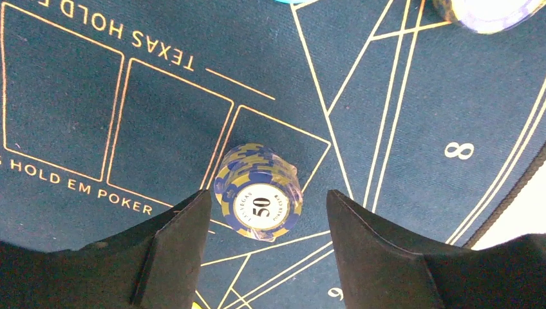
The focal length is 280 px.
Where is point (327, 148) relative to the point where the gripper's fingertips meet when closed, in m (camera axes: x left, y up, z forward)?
(-0.035, 0.024, 0.021)

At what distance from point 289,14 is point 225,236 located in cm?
15.3

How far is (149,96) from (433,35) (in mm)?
155

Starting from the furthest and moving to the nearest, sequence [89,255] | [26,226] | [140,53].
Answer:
[26,226]
[140,53]
[89,255]

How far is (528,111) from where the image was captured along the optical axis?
0.16m

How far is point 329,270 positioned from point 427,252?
0.558 ft

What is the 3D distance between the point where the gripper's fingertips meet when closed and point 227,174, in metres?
0.03

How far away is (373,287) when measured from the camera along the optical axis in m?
0.08

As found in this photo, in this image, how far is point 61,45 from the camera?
0.474 feet

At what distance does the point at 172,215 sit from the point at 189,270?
24 mm

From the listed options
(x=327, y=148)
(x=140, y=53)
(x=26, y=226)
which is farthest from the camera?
(x=26, y=226)

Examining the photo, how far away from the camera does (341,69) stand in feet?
0.49

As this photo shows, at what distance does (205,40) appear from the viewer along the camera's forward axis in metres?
0.14

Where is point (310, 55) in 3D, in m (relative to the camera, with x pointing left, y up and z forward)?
(-0.019, 0.054, 0.146)

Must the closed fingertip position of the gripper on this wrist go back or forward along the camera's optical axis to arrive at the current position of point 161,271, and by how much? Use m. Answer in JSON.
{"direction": "back", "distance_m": 0.067}

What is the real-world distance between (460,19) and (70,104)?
0.673 ft

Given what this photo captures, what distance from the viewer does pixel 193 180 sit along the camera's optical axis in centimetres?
18.3

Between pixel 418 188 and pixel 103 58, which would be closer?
pixel 103 58

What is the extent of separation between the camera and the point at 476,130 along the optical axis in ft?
0.53

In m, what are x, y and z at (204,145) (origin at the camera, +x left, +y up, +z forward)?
(0.043, 0.008, 0.171)

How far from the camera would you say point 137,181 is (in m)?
0.18

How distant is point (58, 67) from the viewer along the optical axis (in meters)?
0.15

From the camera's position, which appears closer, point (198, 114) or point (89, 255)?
point (89, 255)

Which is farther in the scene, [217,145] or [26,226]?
[26,226]

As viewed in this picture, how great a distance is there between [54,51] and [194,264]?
0.442ft

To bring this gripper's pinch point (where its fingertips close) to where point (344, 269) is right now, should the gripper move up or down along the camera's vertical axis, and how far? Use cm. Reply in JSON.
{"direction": "down", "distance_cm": 2.8}

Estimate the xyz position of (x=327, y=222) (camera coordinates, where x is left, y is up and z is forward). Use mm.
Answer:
(-38, -46, 197)
